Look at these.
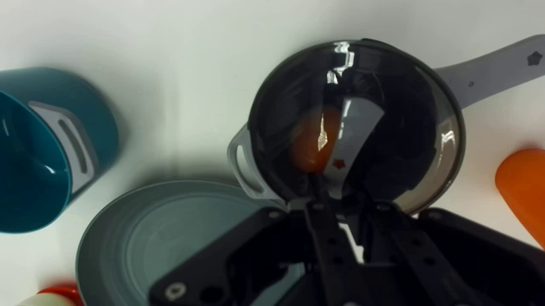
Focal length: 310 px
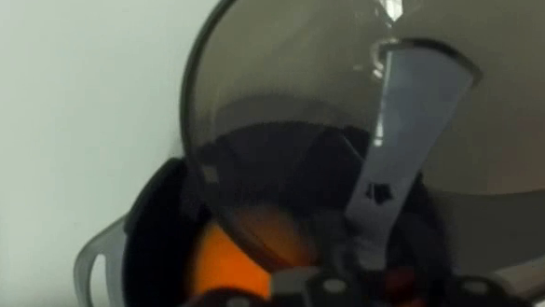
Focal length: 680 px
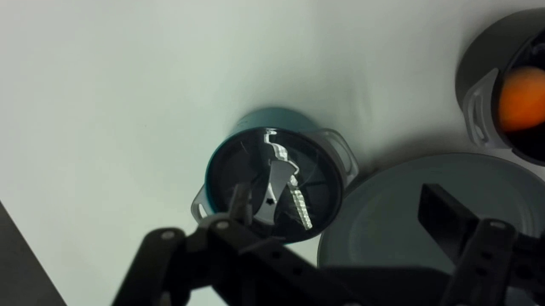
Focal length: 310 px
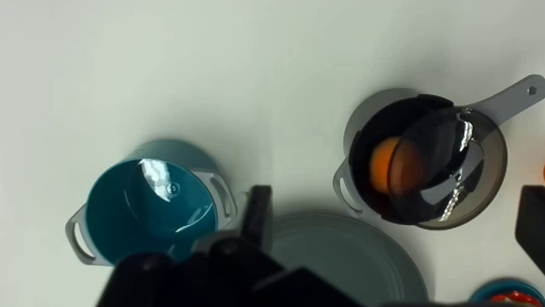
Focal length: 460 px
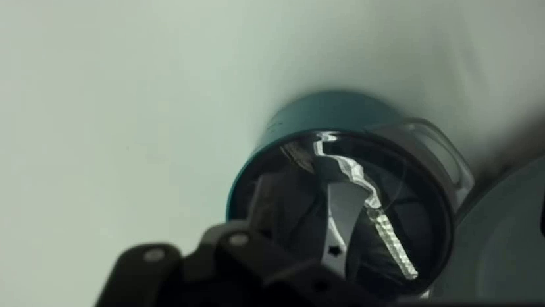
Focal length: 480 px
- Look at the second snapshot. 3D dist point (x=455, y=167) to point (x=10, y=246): 223 mm.
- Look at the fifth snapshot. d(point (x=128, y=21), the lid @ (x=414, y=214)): 207 mm.
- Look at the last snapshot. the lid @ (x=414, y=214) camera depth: 226 mm.
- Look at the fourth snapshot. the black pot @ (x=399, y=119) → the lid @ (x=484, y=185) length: 93 mm.
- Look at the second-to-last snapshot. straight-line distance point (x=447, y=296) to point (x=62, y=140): 445 mm.
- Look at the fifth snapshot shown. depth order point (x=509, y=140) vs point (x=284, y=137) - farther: Point (x=509, y=140).
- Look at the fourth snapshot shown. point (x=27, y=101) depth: 466 mm.
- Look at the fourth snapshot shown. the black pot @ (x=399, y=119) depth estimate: 391 mm.
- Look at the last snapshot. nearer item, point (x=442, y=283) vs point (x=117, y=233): Point (x=442, y=283).
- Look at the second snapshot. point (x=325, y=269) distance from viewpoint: 138 mm.
